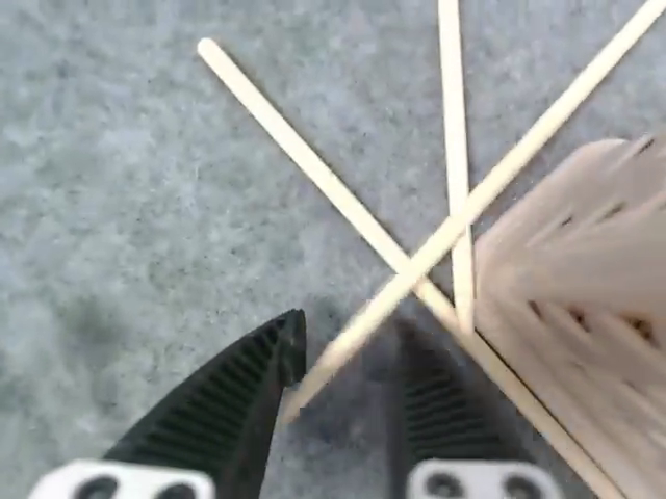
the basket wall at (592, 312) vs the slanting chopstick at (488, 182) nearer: The basket wall
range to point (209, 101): 5 inches
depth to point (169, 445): 3 inches
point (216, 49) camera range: 5 inches
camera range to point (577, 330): 4 inches
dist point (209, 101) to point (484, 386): 4 inches
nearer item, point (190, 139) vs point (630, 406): Point (630, 406)
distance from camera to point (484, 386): 5 inches
